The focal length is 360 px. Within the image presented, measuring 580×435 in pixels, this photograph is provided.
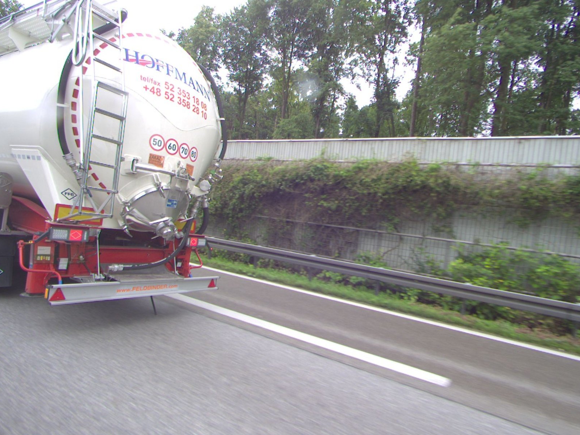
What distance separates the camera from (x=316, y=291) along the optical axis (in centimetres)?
893

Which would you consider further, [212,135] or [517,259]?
[517,259]

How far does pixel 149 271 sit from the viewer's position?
14.5ft

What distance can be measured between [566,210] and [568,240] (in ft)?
2.79

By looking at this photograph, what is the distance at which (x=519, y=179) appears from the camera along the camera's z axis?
8855 mm

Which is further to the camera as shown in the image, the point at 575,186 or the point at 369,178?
the point at 369,178

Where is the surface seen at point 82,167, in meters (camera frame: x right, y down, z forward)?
(-2.14, -0.50, 3.78)

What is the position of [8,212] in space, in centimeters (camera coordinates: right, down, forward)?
(-352, -6, 458)

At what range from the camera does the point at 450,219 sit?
9.81 meters

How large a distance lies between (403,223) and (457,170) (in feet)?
6.54

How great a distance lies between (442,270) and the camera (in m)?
9.68

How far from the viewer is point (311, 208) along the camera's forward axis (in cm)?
1192

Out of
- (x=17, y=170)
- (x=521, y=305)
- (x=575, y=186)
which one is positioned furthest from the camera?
(x=575, y=186)

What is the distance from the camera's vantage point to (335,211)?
11.4m

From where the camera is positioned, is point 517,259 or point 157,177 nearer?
point 157,177

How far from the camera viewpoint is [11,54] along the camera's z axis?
16.7 feet

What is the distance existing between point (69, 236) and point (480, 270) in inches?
339

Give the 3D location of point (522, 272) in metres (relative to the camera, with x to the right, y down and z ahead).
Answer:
(5.92, 1.35, 8.92)

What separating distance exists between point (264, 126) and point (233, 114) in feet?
2.46

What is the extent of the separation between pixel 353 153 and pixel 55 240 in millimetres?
8941

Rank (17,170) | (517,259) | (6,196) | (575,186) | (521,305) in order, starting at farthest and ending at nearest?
(517,259), (575,186), (521,305), (17,170), (6,196)

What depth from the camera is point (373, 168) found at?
1060cm

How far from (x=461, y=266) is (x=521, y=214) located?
71.7 inches
